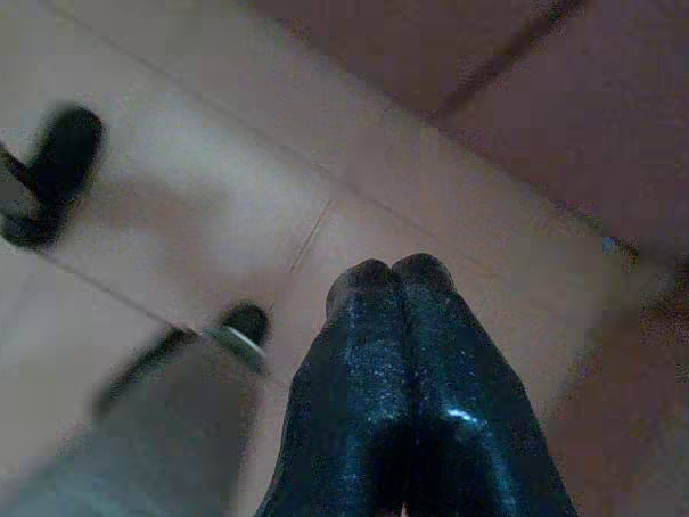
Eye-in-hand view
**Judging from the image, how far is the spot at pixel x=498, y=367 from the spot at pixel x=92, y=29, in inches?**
about 28.0 inches

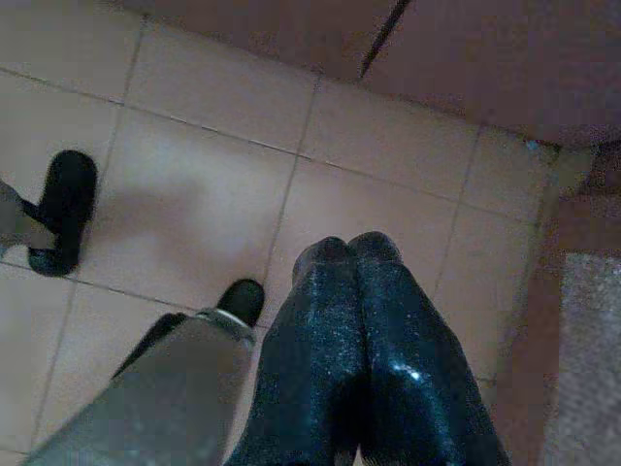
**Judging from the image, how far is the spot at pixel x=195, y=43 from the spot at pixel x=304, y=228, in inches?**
about 13.3 inches

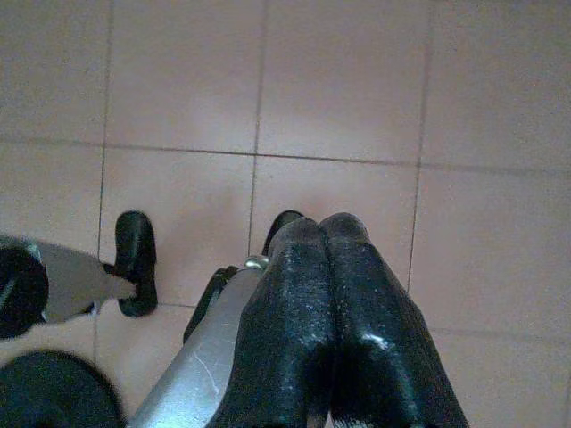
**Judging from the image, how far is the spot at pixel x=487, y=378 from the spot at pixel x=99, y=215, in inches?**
about 31.7 inches

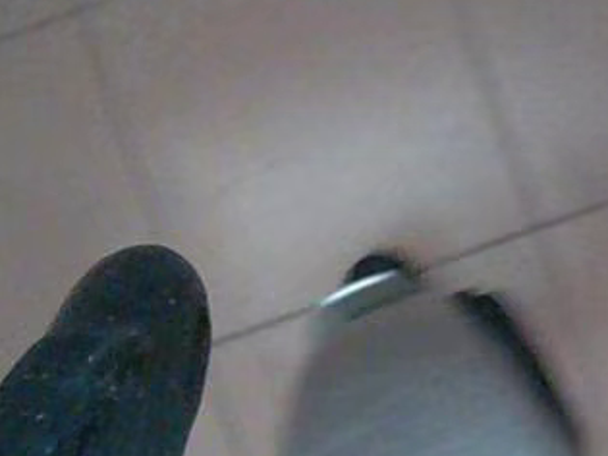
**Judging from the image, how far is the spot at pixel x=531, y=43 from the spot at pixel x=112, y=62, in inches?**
about 13.5 inches

